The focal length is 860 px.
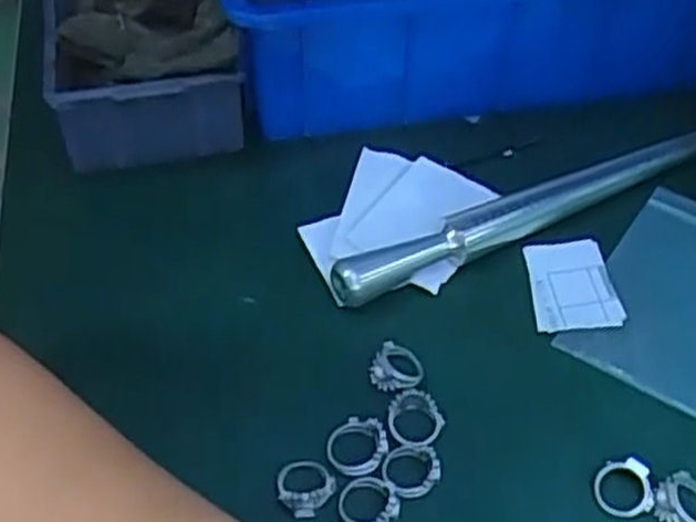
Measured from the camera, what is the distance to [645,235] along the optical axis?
416 millimetres

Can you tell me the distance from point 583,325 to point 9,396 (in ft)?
0.77

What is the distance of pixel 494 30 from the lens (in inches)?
17.22

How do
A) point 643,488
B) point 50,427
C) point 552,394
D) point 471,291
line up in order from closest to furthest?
point 50,427 < point 643,488 < point 552,394 < point 471,291

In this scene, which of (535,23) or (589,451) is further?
(535,23)

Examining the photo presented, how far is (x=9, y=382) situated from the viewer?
0.30 meters

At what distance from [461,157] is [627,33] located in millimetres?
105

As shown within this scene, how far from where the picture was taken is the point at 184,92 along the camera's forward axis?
1.423 feet

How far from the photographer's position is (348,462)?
33.5 cm

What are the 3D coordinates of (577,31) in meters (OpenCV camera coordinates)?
(0.117, -0.118, 0.440)

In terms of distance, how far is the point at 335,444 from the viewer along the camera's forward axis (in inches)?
13.48

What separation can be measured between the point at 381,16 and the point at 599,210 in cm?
15.3

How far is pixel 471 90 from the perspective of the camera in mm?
468

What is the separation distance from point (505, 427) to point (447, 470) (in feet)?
0.10

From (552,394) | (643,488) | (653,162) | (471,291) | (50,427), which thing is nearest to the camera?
(50,427)

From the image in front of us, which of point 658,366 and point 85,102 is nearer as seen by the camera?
point 658,366

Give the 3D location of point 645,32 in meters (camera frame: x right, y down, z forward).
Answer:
(0.153, -0.117, 0.441)

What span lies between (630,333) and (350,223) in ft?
0.45

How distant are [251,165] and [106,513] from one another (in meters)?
0.26

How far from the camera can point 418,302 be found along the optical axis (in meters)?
0.39

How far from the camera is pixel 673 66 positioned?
1.478 feet

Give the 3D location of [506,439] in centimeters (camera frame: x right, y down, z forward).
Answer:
(6.3, 7.2, 34.4)

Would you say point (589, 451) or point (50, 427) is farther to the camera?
point (589, 451)
